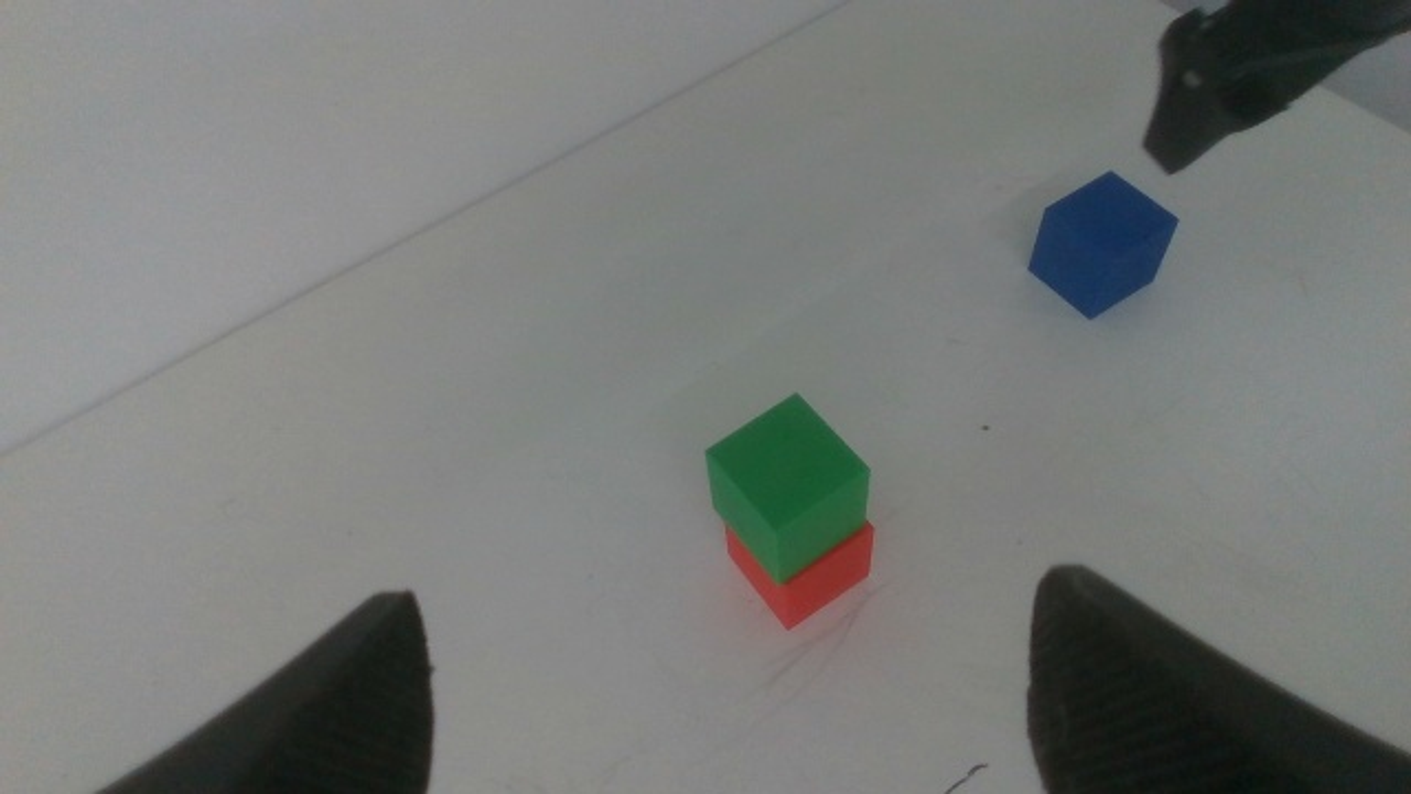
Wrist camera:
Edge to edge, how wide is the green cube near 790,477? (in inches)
About 2.4 in.
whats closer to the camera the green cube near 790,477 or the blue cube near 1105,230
The green cube.
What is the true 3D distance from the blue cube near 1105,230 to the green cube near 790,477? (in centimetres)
About 25.2 cm.
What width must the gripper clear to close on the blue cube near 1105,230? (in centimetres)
About 7.1 cm.
